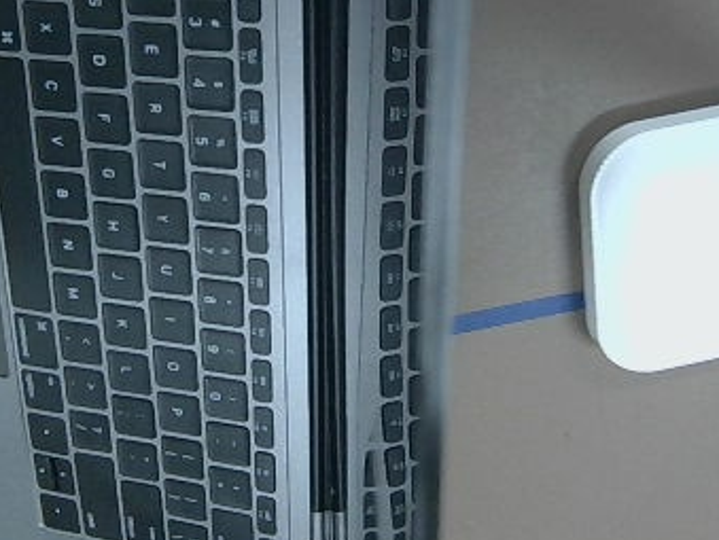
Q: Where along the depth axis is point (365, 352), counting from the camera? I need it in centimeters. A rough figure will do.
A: 33 centimeters
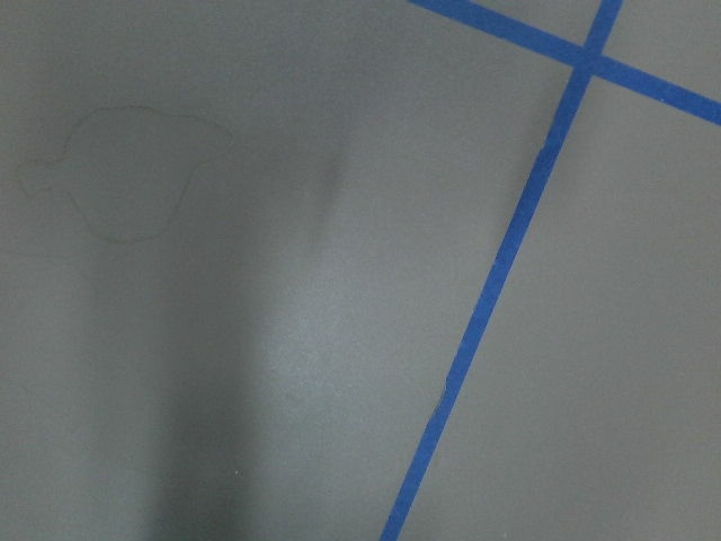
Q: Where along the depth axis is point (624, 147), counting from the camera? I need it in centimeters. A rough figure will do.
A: 27 centimeters
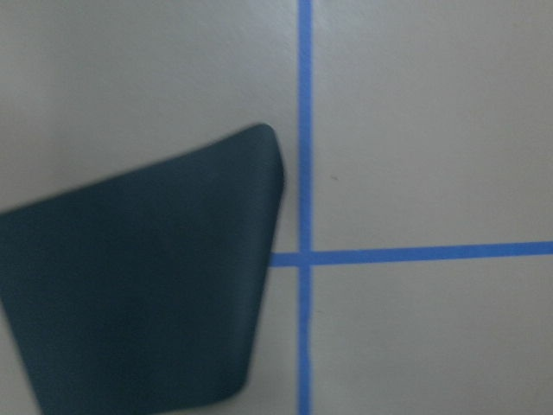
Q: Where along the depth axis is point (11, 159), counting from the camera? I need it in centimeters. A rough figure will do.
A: 26 centimeters
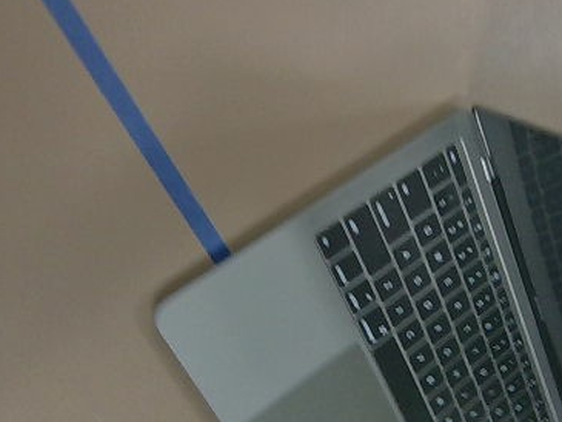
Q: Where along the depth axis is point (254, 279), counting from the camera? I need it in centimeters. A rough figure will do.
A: 38 centimeters
